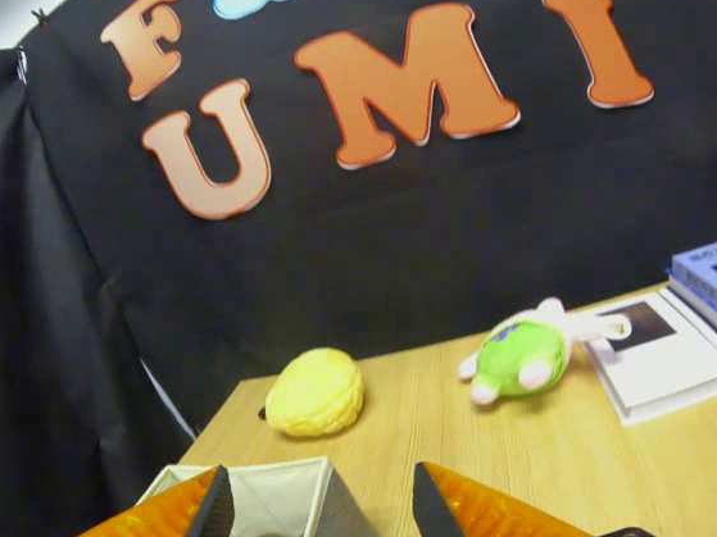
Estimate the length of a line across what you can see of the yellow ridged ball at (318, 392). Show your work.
Physical size: about 13.8 cm
Edge pixels: (269, 392), (362, 392)
Size in the image = 362 - 269 = 93 px
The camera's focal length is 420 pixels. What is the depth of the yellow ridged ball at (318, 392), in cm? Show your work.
Depth = focal length * physical size / size in the image = 420 * 13.8 / 93 = 62.3 cm
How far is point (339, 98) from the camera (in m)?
0.71
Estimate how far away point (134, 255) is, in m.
1.03
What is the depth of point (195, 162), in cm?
86.8
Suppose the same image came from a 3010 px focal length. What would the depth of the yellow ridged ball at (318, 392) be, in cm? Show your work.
Depth = focal length * physical size / size in the image = 3010 * 13.8 / 93 = 446.6 cm
